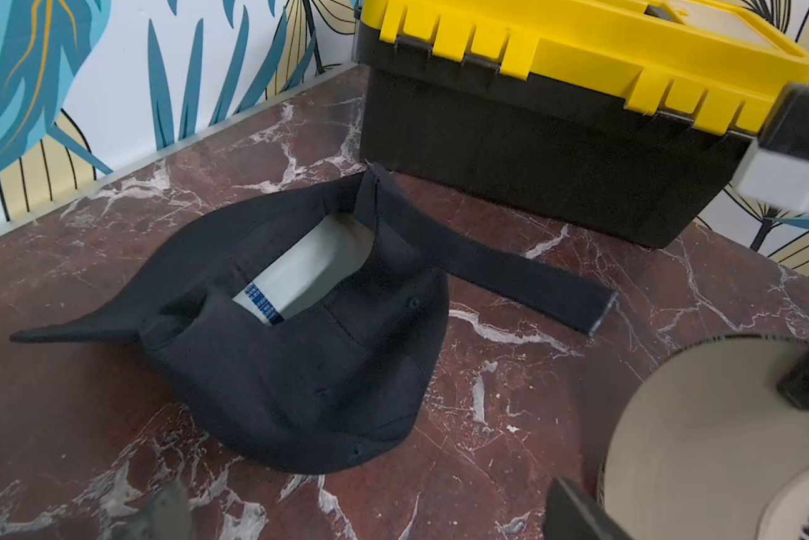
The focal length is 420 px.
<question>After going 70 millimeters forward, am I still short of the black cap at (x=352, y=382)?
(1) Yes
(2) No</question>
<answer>(1)</answer>
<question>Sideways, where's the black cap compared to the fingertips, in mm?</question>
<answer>8 millimeters left</answer>
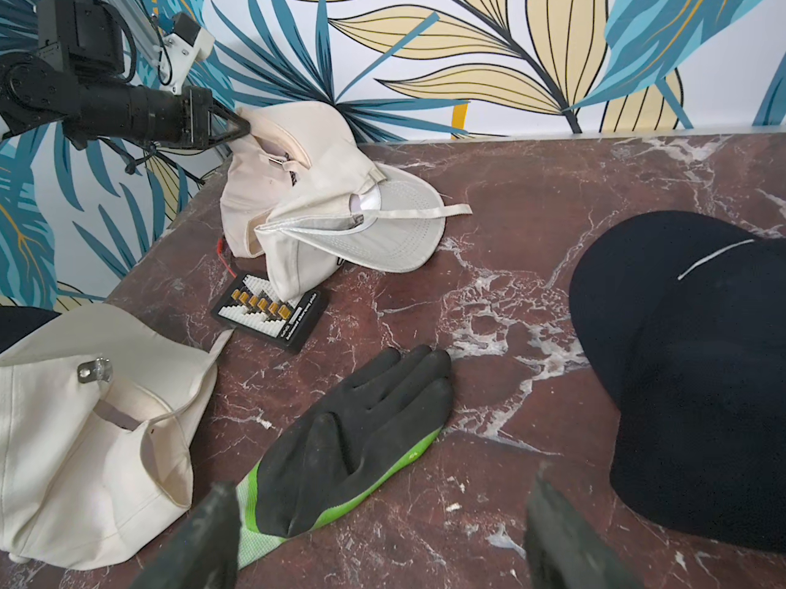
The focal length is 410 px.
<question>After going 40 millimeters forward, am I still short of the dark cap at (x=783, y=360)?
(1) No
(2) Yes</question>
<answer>(2)</answer>
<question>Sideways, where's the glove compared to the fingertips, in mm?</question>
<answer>6 millimeters left</answer>
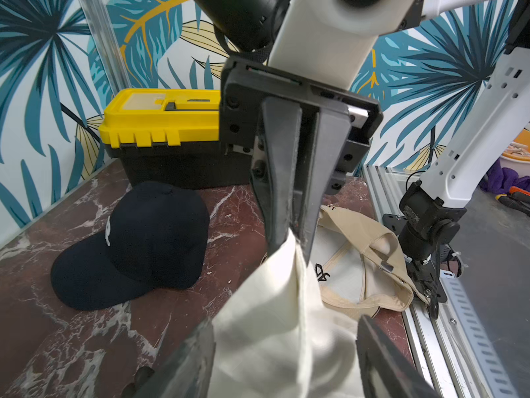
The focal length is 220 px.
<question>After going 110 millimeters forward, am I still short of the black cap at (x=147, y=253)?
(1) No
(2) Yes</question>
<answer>(2)</answer>
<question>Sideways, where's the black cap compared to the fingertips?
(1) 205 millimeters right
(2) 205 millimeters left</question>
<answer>(2)</answer>
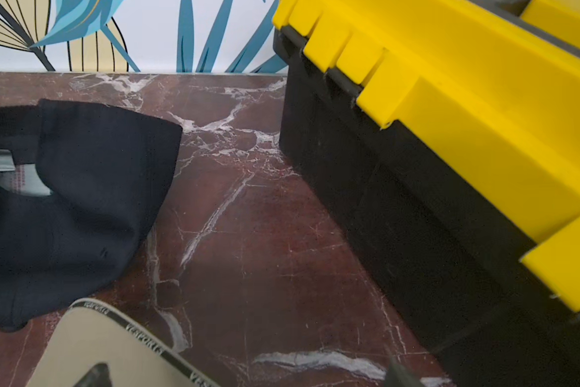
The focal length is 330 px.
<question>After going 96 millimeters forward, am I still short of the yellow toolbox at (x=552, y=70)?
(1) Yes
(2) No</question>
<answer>(2)</answer>
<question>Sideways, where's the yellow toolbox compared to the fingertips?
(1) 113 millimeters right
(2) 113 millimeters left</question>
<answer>(1)</answer>
